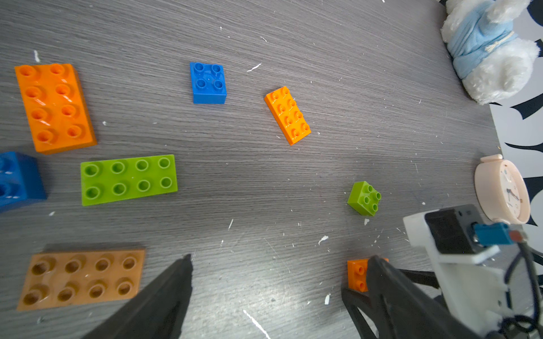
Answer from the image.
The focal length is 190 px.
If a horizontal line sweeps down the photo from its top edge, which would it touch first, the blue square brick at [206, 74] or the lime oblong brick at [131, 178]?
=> The blue square brick.
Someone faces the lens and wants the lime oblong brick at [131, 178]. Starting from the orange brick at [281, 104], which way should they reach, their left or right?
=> Right.
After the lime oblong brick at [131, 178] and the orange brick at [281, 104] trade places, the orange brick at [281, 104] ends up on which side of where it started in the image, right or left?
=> Left.
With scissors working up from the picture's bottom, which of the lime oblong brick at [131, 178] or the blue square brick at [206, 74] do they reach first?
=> The lime oblong brick.
